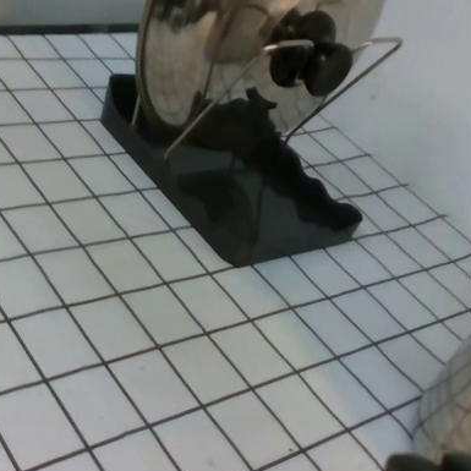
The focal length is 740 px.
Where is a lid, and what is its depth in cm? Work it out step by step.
Location: (196, 43)
Opposite edges: (136, 66), (350, 66)
Size in pixels = 350 - 136 = 214 px
Physical size ~ 14.6 cm
Depth = focal length * physical size / size in pixels = 740 * 14.6 / 214 = 50.5 cm
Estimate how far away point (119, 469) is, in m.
0.387
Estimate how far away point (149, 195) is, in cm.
58.6
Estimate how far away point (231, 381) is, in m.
0.460
